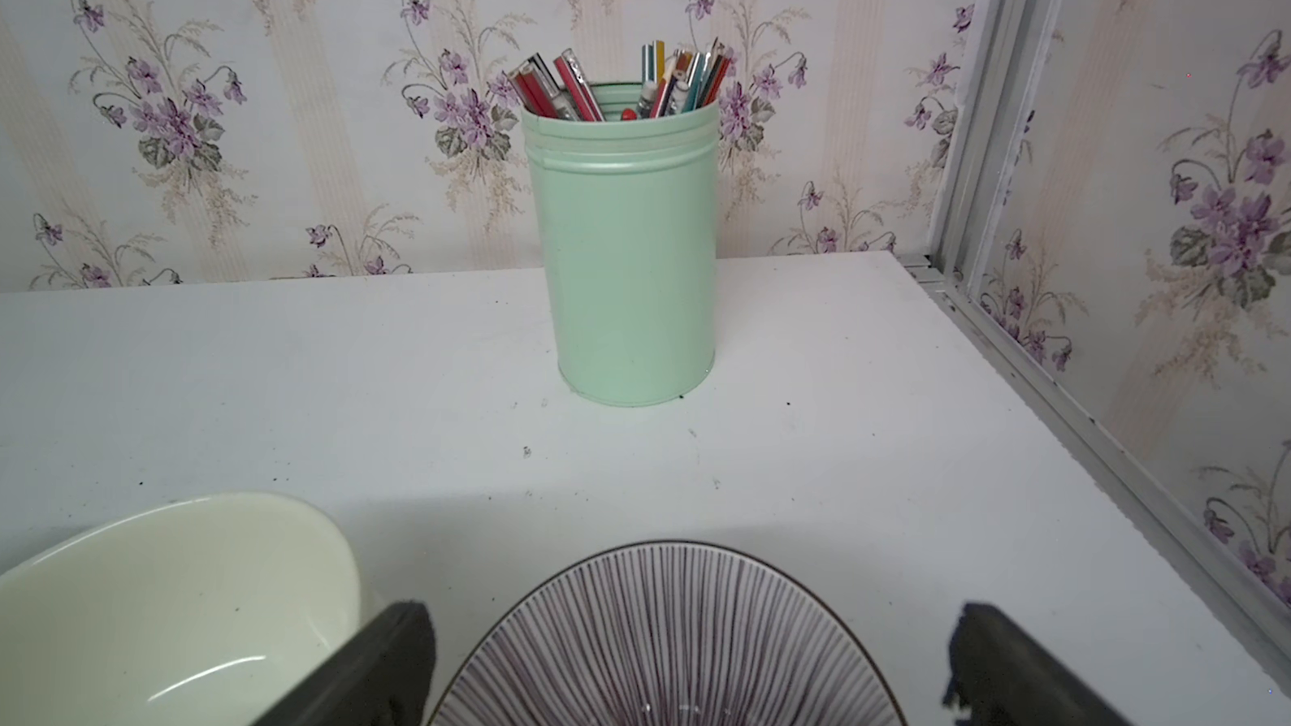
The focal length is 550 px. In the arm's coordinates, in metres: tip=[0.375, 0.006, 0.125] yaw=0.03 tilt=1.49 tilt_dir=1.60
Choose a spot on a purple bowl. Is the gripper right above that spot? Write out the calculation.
Purple bowl: at (672, 697)
Where the gripper would land: below the image
Offset right in the image ≈ -0.004 m
Offset up in the image ≈ 0.032 m
Image right, in the arm's axes = (cos(yaw), sin(yaw)) = (cos(0.03), sin(0.03)) = (1.000, 0.030)
Image up, in the arm's axes = (-sin(yaw), cos(yaw)) = (-0.030, 1.000)
Move = offset right × image right + offset up × image up = -0.004 × (1.000, 0.030) + 0.032 × (-0.030, 1.000) = (-0.005, 0.032) m
New position = tip + move = (0.375, 0.006) + (-0.005, 0.032) = (0.370, 0.038) m
Length of the move = √((-0.005)² + 0.032²) = 0.032 m
Lined up (within 0.02 m)? 0.032 ≥ 0.02, so no
